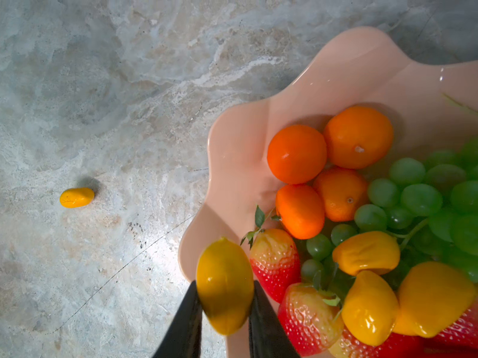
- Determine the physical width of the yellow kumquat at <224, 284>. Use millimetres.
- About 23 millimetres across.
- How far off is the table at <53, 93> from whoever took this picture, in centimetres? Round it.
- I'd say 26 centimetres.
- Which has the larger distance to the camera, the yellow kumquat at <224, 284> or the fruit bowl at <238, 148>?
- The fruit bowl is further away.
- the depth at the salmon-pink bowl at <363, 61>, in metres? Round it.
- I'd estimate 0.13 metres.
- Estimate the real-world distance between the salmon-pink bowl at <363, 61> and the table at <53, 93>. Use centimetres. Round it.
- Approximately 34 centimetres.
